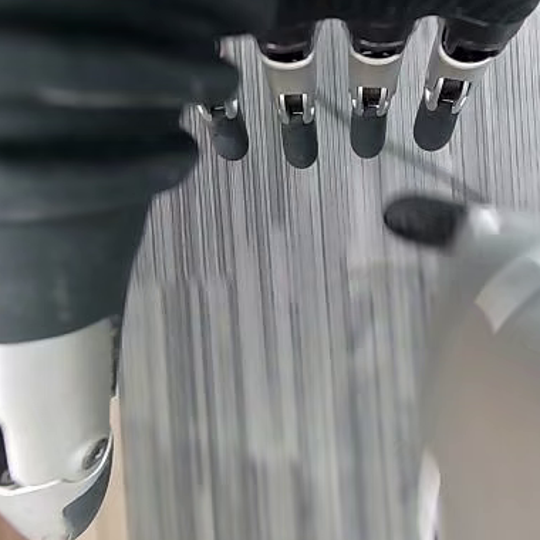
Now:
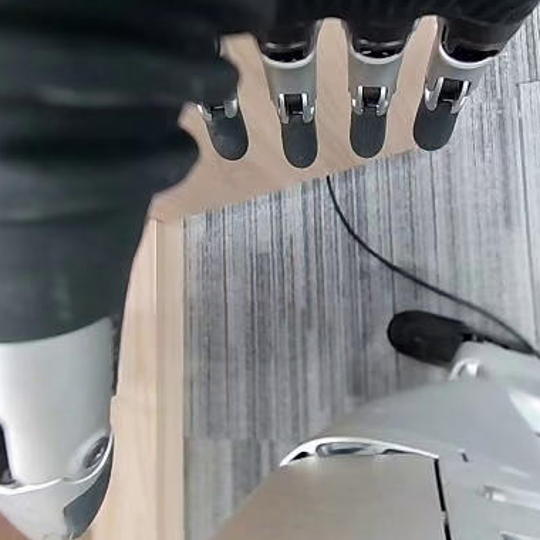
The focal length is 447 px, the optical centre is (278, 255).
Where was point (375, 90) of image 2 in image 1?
on the gripper
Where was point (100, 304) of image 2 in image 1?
on the gripper
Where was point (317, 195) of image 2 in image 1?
hidden
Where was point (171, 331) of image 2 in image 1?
hidden
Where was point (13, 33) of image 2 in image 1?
on the gripper
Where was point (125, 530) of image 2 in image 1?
hidden
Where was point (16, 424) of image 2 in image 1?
on the gripper
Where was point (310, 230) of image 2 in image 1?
hidden
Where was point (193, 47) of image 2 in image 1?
on the gripper
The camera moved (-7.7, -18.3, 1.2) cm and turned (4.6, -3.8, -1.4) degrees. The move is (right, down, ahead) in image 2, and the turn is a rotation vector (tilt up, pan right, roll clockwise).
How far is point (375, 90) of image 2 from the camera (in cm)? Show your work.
Same point in image 1: it moves with the camera, so can't triangulate
Estimated depth: about 14.3 cm
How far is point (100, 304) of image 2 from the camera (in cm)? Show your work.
Same point in image 1: it moves with the camera, so can't triangulate
Estimated depth: about 7.0 cm
